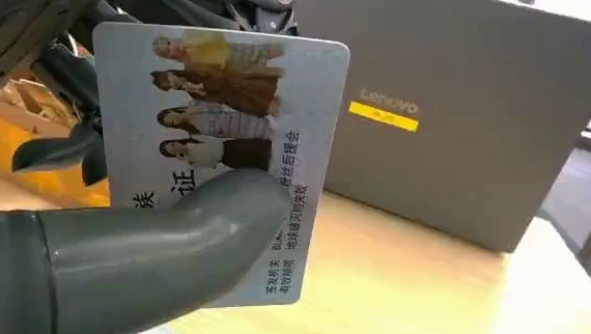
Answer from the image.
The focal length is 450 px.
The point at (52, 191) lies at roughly 40.3 cm from the camera.
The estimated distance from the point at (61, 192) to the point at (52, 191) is 1.0 cm.
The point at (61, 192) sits 40.1 cm from the camera.
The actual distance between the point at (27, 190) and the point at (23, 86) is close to 11.1 cm.
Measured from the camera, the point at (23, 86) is 43.8 cm away.
